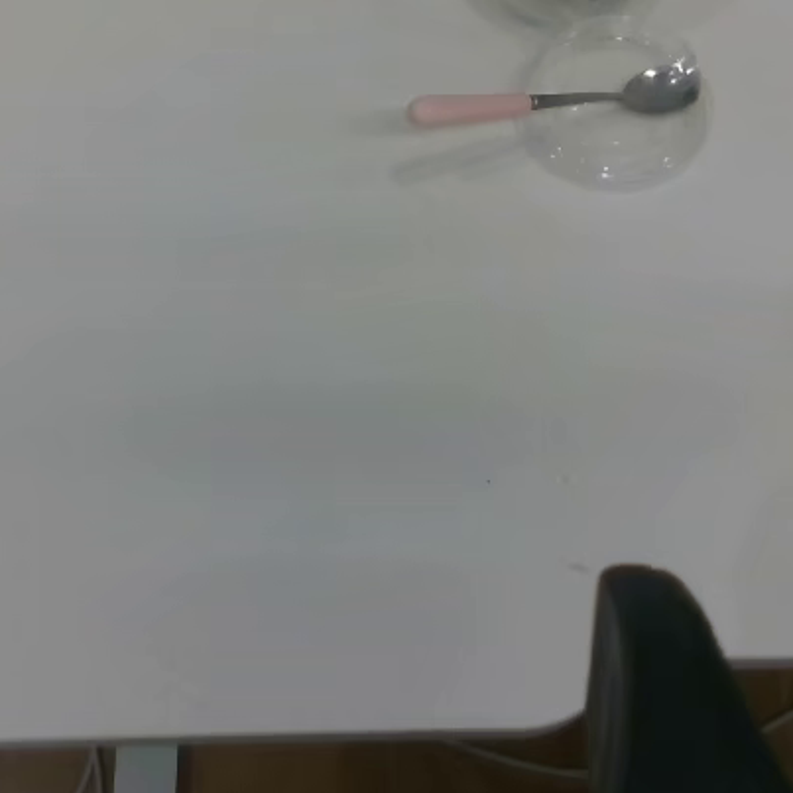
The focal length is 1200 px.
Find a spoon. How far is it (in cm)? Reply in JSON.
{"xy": [666, 87], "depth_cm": 56.3}
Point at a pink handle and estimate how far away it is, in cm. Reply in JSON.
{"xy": [429, 111], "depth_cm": 56.0}
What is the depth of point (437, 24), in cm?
58.6
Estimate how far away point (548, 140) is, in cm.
55.5
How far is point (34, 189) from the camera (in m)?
0.547
